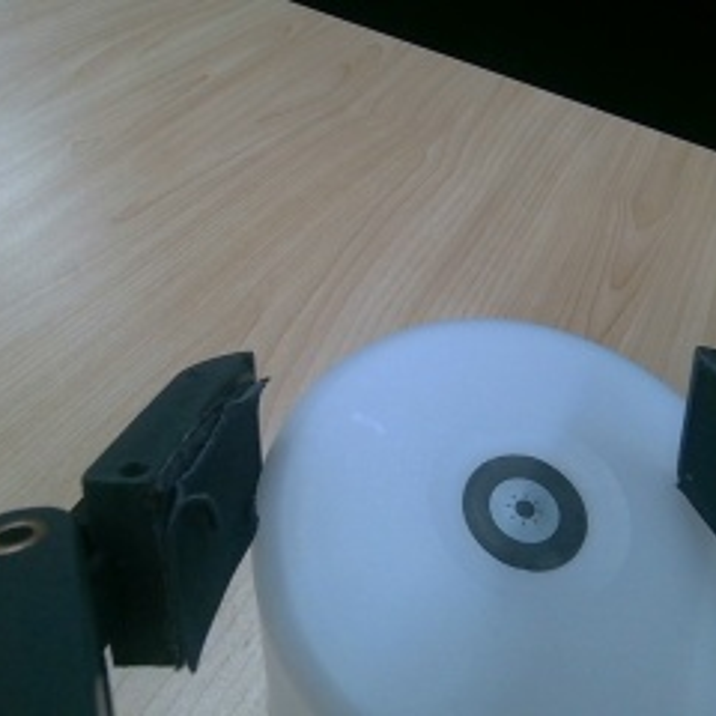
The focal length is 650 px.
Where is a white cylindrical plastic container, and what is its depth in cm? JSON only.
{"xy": [496, 574], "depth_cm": 9.3}
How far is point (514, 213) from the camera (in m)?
0.352
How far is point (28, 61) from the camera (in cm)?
38.7
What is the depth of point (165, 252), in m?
0.296
